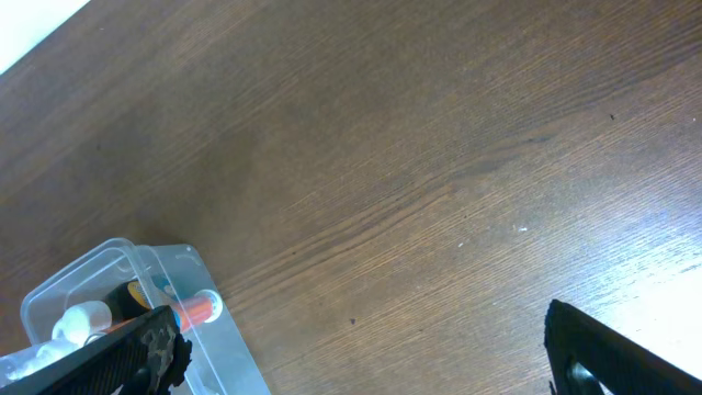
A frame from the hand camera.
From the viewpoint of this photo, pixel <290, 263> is 0.37 m away.
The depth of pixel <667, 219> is 0.30 m.
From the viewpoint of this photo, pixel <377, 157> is 0.35 m away.
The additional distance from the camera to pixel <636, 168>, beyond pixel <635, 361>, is 0.24 m.
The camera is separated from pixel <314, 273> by 0.36 m.
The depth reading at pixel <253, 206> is 0.38 m.
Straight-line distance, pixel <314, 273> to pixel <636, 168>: 0.31 m.
